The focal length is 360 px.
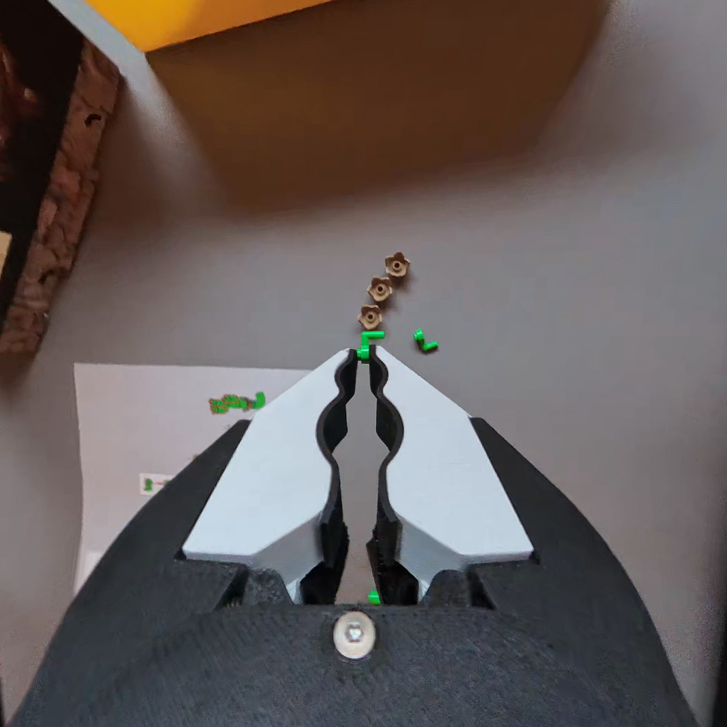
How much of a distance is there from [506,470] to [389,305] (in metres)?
0.15

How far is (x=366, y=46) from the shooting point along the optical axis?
217mm

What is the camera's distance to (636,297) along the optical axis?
20.3cm

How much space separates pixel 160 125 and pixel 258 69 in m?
0.07

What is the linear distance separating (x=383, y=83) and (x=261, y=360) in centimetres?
17.6

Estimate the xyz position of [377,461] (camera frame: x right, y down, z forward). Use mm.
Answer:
(9, 63, 225)

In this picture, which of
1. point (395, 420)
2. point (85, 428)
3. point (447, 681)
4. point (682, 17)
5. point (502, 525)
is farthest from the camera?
point (85, 428)

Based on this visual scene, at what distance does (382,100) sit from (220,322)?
16.2cm

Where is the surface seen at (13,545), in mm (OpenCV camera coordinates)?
(-258, 136, 261)

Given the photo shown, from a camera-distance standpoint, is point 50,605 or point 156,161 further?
point 50,605

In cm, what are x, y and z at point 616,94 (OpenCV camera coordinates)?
(13.6, -14.3, 20.1)

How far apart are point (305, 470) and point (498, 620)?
0.05m

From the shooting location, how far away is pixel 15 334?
23.3 cm

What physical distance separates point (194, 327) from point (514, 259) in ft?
0.66

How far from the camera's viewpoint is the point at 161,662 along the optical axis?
45 mm

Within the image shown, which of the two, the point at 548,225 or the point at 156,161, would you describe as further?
the point at 156,161

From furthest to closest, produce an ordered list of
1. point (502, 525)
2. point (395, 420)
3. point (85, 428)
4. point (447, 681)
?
point (85, 428) → point (395, 420) → point (502, 525) → point (447, 681)

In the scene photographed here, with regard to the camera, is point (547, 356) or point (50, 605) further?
point (50, 605)

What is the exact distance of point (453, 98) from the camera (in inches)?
8.35

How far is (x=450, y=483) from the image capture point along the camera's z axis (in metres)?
0.08

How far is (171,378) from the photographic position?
0.24m

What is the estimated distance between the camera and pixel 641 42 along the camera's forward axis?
7.83 inches

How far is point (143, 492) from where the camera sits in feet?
0.81
